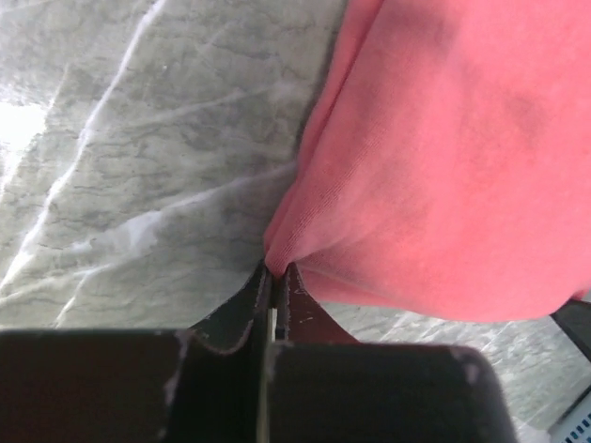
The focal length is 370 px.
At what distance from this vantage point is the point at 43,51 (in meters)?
0.091

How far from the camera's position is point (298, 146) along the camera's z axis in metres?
0.132

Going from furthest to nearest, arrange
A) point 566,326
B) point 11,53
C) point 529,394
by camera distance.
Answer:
point 529,394, point 566,326, point 11,53

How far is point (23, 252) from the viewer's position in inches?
4.44

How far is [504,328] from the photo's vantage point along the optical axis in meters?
0.267

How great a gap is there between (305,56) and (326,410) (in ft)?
0.363

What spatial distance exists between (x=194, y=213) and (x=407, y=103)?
0.268 ft

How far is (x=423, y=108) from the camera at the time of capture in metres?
0.127

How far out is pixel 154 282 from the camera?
136 mm

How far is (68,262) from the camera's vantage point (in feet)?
0.392

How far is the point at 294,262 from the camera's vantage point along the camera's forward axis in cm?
13.9

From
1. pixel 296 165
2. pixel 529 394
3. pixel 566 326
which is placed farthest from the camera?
pixel 529 394

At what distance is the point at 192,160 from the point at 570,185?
0.586ft

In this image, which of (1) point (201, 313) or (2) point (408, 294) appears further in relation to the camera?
(2) point (408, 294)

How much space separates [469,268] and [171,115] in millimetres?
154

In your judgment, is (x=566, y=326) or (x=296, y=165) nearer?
(x=296, y=165)

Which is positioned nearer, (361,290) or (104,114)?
(104,114)

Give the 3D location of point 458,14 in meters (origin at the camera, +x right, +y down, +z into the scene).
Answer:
(0.052, -0.066, 0.117)

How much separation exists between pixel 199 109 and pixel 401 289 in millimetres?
119

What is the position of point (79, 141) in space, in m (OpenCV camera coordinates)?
(-0.062, -0.023, 0.104)

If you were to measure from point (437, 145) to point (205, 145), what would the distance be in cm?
8.5

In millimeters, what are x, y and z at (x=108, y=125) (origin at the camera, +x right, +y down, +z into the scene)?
(-54, -28, 105)

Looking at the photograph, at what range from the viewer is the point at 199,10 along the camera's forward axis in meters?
0.100
